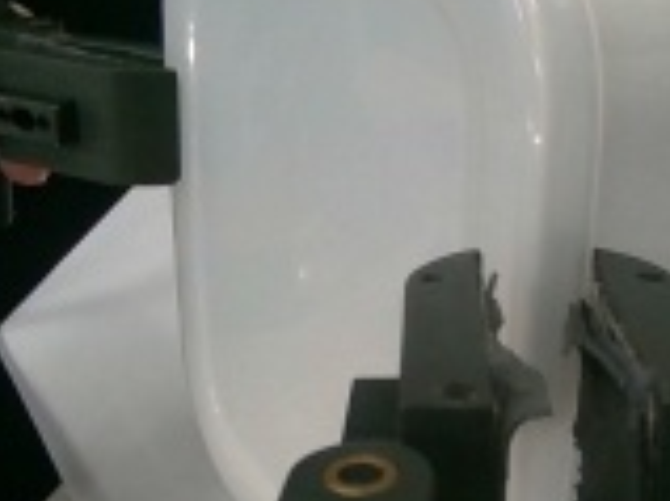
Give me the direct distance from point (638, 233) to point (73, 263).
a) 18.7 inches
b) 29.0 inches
a) 18.7 inches
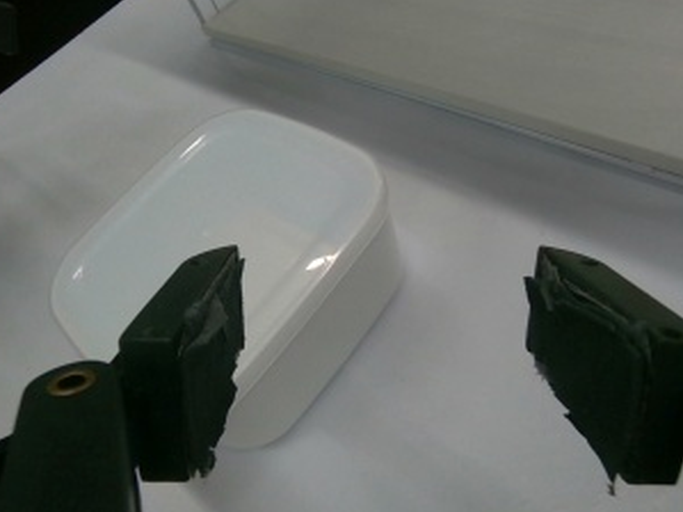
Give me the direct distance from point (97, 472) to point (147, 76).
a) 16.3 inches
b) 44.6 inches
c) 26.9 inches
a) 16.3 inches
